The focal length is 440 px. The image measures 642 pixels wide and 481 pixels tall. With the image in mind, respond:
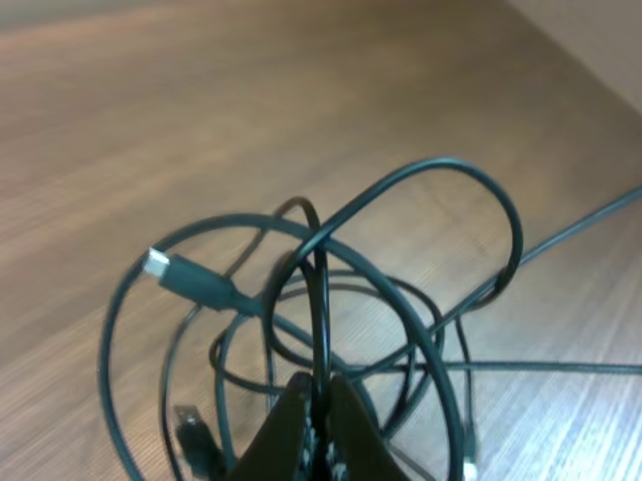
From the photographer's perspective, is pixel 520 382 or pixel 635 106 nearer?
pixel 520 382

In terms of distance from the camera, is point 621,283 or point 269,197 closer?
point 269,197

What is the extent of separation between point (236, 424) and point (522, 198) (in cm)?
35.7

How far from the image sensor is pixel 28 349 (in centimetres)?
23.1

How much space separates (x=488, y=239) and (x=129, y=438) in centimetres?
32.3

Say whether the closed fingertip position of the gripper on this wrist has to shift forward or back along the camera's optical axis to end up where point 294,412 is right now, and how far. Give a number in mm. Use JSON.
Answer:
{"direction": "back", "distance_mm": 22}

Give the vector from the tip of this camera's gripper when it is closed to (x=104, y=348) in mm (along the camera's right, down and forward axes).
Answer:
(-121, 27, 148)

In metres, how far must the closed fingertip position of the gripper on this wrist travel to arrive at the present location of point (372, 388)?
0.203

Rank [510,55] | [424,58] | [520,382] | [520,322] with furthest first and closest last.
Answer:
1. [510,55]
2. [424,58]
3. [520,322]
4. [520,382]

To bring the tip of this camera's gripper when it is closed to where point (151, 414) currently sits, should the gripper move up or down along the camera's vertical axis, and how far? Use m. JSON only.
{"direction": "down", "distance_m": 0.061}

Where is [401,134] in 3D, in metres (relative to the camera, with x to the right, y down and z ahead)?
(0.080, -0.106, 0.431)

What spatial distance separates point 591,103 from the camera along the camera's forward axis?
61.8cm

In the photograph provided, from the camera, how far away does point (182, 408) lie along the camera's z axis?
9.38 inches

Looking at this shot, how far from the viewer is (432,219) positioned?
0.385 meters

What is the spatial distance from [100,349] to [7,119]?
178 mm

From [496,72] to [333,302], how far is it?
0.433 metres

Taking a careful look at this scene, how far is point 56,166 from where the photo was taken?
289 millimetres

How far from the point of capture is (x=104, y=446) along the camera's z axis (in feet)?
0.723

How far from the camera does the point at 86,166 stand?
297 mm

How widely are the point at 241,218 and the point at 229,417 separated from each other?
0.132 m

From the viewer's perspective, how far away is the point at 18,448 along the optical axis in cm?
20.8

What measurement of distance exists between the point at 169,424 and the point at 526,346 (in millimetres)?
273

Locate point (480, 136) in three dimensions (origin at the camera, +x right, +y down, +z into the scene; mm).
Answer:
(177, -114, 477)

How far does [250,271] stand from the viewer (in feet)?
0.978

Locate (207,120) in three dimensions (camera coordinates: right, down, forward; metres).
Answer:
(-0.092, -0.098, 0.354)

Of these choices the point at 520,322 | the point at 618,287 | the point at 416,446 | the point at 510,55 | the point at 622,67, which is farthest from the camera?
the point at 622,67

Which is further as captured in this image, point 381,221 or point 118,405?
point 381,221
